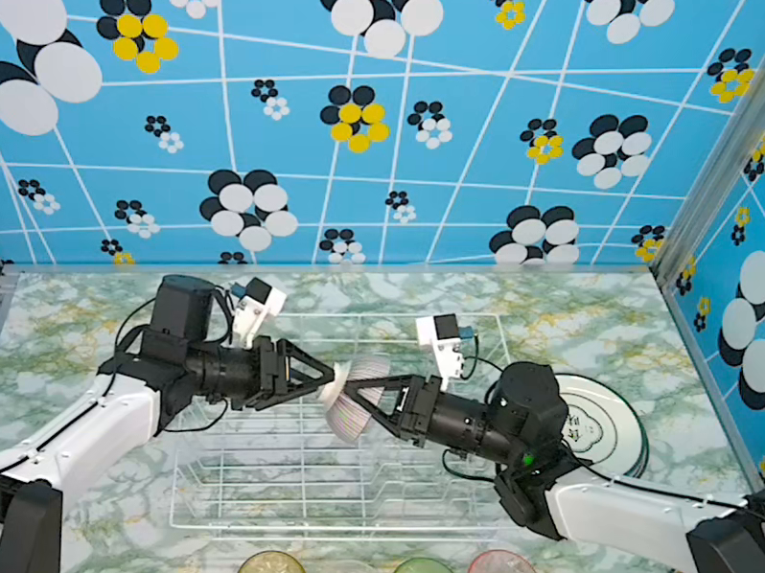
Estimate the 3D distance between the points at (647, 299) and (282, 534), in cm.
73.1
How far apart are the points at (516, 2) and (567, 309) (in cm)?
49.5
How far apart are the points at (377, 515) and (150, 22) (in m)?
0.712
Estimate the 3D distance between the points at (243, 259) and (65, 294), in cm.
31.2
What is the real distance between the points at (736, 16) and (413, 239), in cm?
53.5
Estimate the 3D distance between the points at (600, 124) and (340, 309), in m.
0.481
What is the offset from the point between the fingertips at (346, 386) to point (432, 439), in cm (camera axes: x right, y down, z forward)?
8.9, 5.4, -4.1
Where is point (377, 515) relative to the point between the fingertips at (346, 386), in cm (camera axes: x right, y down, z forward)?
4.9, 17.5, 10.7
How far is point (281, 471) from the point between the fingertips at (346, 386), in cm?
23.7
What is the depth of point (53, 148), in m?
1.079
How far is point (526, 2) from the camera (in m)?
0.920
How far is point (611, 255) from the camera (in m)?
1.243
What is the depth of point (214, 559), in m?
0.906
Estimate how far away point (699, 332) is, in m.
1.173
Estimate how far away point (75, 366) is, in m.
1.102
